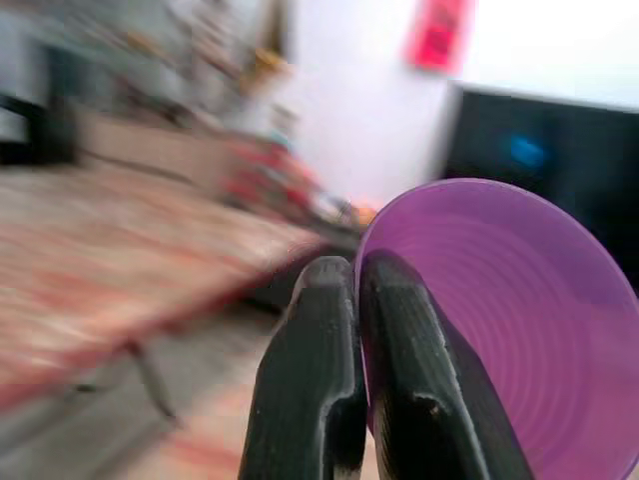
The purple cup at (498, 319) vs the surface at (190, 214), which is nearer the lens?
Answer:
the purple cup at (498, 319)
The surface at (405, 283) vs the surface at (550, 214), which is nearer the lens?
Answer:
the surface at (405, 283)
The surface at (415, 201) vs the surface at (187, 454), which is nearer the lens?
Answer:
the surface at (415, 201)
